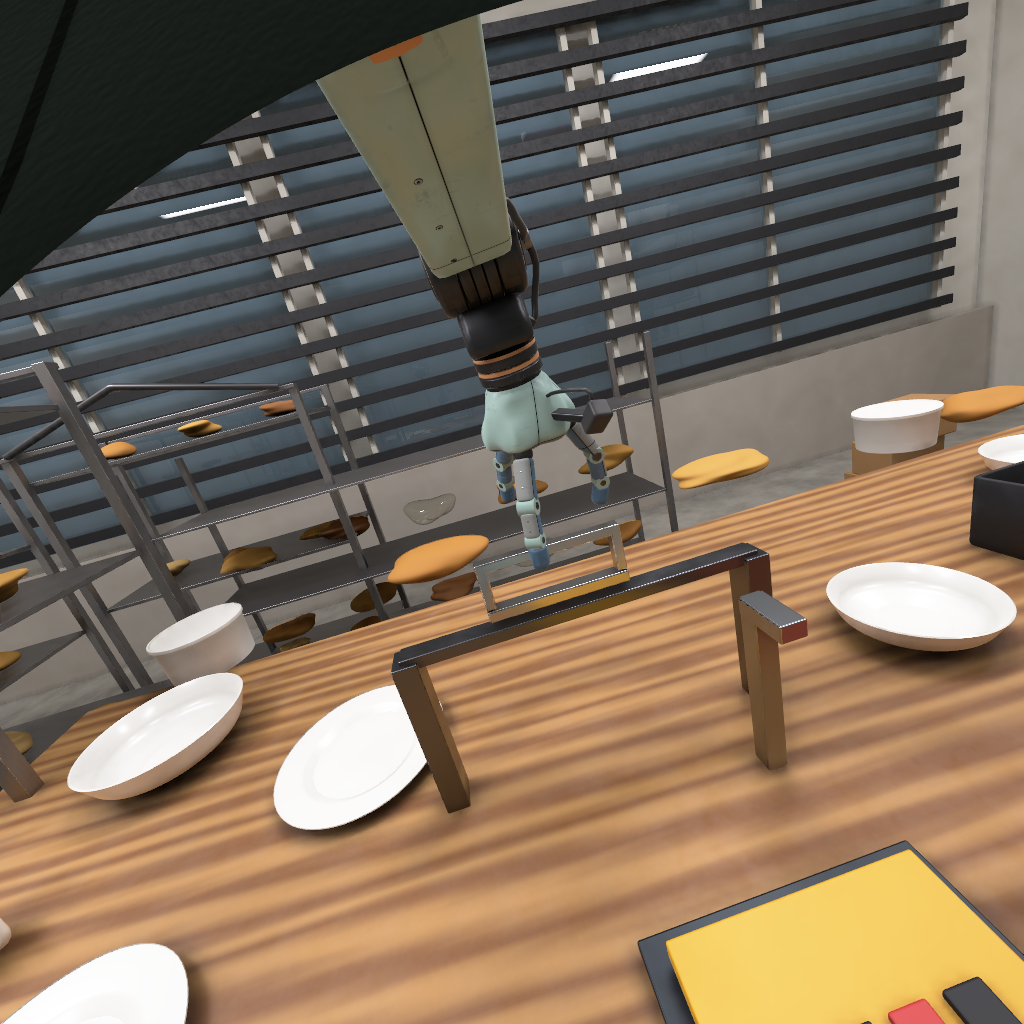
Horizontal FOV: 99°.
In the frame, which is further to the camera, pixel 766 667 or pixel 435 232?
pixel 766 667

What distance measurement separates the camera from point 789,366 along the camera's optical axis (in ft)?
11.29

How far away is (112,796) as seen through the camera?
26.44 inches

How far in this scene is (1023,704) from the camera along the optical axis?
1.629 feet

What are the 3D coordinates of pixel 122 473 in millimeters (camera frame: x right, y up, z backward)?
(-1815, 179, -2032)

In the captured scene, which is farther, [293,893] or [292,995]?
[293,893]

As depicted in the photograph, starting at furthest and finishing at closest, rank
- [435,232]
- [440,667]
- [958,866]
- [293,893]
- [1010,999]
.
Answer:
1. [440,667]
2. [293,893]
3. [958,866]
4. [1010,999]
5. [435,232]

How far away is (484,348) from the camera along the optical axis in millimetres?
359

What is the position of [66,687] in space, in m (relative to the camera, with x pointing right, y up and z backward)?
(-3.291, -1.296, -3.220)

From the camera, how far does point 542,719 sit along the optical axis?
2.150 ft

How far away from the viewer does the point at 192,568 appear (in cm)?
203.7

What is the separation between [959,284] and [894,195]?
44.01 inches

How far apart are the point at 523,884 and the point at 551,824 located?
0.218 ft

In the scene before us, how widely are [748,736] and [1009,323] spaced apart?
5069 mm

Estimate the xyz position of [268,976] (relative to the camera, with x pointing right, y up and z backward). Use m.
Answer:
(-0.242, -0.462, -0.434)

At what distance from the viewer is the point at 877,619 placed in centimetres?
66.4

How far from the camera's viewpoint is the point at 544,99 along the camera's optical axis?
2.68m

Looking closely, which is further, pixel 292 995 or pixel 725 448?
pixel 725 448

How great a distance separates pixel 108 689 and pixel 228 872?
3.55 m

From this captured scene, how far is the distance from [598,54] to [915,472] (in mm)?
3142

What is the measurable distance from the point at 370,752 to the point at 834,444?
432.3 cm

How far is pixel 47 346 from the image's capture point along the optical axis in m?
2.63

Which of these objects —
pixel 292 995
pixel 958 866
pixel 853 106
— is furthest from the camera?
pixel 853 106
